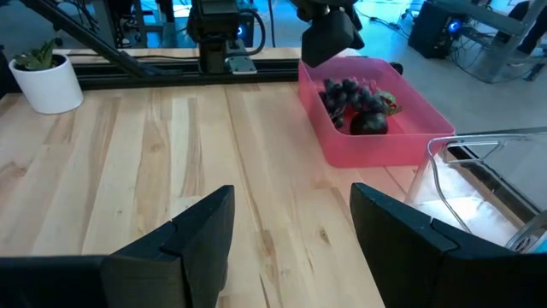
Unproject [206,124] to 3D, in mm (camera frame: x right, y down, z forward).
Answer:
(-110, -47, 466)

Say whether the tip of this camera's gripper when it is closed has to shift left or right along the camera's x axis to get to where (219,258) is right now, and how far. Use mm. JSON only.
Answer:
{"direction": "left", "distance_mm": 27}

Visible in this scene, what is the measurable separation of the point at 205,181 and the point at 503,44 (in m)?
3.629

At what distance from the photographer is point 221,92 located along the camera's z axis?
1.789ft

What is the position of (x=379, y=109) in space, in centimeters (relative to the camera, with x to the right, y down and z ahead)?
(17.1, -6.9, 44.4)

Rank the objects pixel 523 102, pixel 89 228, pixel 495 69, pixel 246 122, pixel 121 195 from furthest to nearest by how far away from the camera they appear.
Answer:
pixel 495 69, pixel 523 102, pixel 246 122, pixel 121 195, pixel 89 228

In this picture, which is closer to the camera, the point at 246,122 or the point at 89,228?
the point at 89,228

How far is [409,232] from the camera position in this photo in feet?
0.225

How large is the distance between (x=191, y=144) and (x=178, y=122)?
6.0 cm

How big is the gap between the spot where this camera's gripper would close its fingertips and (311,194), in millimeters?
269

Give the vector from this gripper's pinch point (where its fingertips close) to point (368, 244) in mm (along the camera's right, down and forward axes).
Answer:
(21, 12, -18)

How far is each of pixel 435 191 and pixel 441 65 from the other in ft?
10.599

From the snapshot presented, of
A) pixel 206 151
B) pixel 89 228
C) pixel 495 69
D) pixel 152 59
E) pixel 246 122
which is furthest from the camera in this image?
pixel 495 69

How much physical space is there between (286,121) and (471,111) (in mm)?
2442

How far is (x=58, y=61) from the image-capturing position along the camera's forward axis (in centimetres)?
44.9

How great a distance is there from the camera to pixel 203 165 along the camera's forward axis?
39.3 centimetres

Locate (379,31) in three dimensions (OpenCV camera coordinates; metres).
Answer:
(1.447, -1.625, 3.719)

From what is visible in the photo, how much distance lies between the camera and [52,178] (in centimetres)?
35.1

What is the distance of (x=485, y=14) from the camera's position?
2816 millimetres

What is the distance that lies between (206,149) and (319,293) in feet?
0.823

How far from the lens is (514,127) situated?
7.049 ft

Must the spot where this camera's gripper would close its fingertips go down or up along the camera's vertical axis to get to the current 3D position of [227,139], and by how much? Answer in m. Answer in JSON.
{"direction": "up", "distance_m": 0.038}

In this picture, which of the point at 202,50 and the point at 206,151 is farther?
the point at 202,50

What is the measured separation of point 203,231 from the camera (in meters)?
0.072

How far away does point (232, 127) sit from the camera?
0.465 m

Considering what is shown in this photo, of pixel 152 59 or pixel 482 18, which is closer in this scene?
pixel 152 59

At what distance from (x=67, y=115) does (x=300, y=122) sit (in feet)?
1.262
